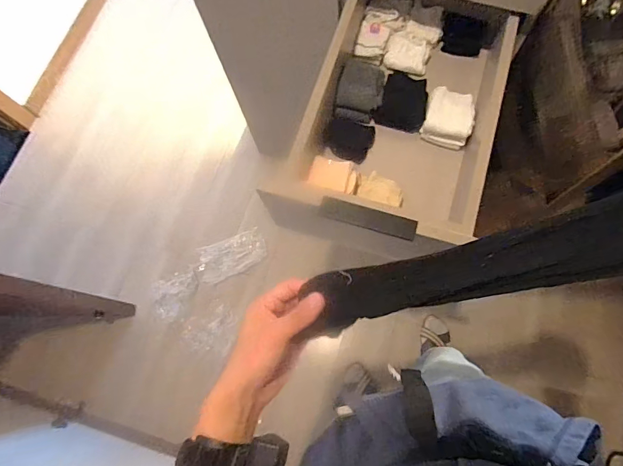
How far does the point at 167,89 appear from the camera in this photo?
1732mm

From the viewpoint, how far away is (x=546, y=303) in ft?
4.177

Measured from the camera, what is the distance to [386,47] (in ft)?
2.696

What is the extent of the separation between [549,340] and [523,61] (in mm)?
944

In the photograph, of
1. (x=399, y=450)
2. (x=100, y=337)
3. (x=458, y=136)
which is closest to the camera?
(x=399, y=450)

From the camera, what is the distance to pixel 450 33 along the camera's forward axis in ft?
2.712

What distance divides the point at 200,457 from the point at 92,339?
4.290ft

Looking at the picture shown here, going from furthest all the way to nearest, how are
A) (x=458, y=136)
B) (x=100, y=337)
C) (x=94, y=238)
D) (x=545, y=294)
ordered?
(x=94, y=238) > (x=100, y=337) > (x=545, y=294) > (x=458, y=136)

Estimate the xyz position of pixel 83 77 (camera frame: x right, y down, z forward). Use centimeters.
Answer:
(-96.3, -66.5, 178.8)

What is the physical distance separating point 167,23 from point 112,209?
84.1 centimetres

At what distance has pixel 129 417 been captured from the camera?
5.203 ft

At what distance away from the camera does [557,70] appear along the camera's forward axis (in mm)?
714

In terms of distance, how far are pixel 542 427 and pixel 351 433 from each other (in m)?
0.211

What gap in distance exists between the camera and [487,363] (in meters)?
1.337

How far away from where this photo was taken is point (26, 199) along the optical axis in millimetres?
1687

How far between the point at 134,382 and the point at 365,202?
4.423 ft

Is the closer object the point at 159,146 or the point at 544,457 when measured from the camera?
the point at 544,457

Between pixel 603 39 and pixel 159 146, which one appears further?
pixel 159 146

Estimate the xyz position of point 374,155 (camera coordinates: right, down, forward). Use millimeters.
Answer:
(130, -158, 807)

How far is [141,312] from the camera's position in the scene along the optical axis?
1.521 m

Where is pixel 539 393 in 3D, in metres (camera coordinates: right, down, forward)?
(0.762, 0.533, 1.297)

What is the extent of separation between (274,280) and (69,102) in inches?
46.20
